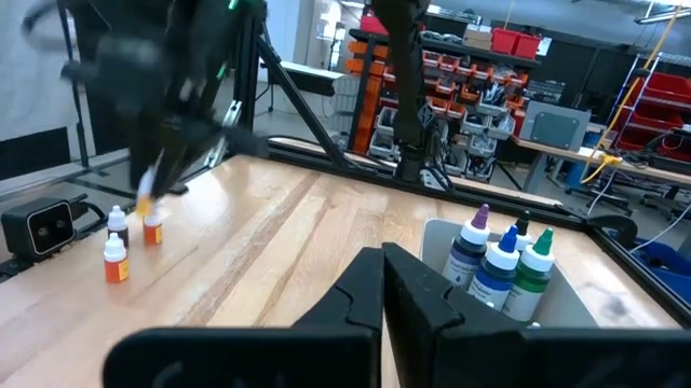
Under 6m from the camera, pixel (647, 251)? yes
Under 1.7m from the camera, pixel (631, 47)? no
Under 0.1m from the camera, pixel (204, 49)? no
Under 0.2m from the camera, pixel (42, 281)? no
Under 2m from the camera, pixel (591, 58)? no
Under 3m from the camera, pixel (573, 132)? yes
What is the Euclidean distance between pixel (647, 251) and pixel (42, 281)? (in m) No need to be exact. about 3.1m
